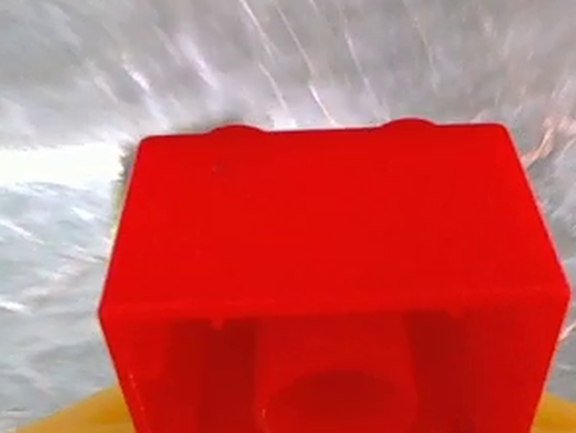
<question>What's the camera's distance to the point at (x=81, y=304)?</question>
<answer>19.3 cm</answer>
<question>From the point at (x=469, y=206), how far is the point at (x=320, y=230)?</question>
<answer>1.3 cm</answer>
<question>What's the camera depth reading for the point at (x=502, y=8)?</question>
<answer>17.4 cm</answer>
